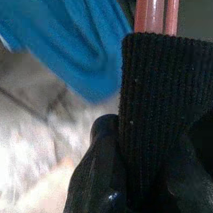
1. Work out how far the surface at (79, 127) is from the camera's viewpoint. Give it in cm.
117.2 centimeters
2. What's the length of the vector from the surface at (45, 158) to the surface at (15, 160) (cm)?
19.6 centimeters
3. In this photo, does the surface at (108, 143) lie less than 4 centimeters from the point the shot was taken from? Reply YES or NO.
NO
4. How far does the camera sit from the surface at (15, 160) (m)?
1.215 meters
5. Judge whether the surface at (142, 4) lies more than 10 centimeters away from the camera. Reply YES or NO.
NO
